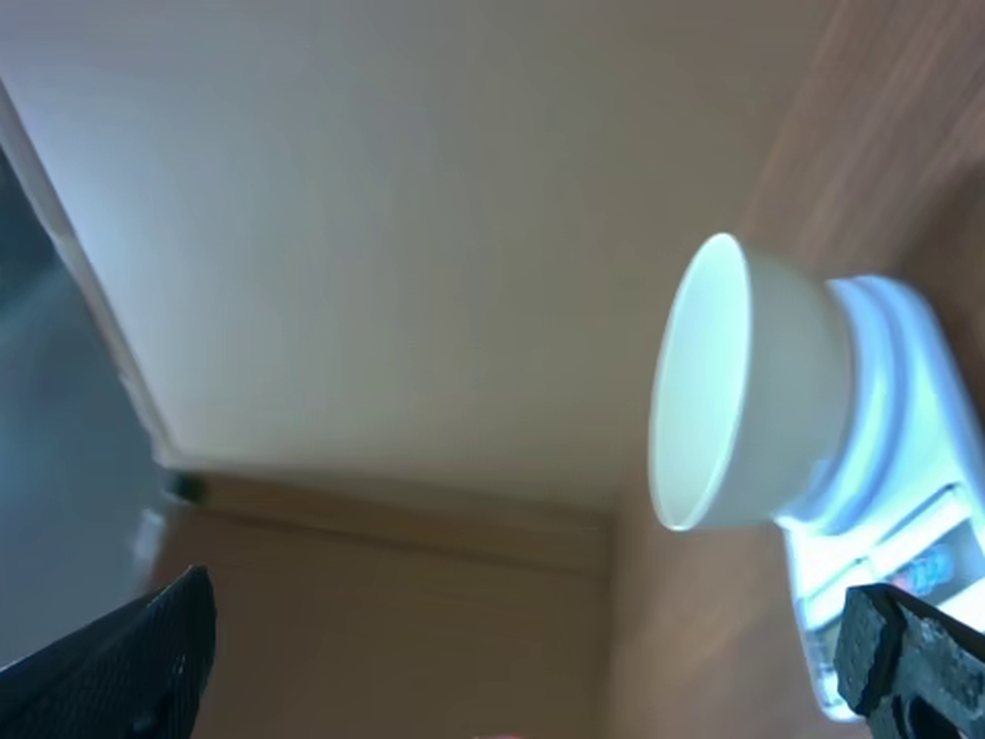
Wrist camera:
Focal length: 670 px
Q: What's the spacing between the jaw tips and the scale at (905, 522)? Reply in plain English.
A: The scale at (905, 522) sits 25.9 centimeters from the gripper's fingertips.
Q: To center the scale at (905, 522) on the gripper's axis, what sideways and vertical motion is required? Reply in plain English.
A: Aligning the claw with the scale at (905, 522) in the gripper's own frame takes 16.3 centimeters right and 11.3 centimeters down.
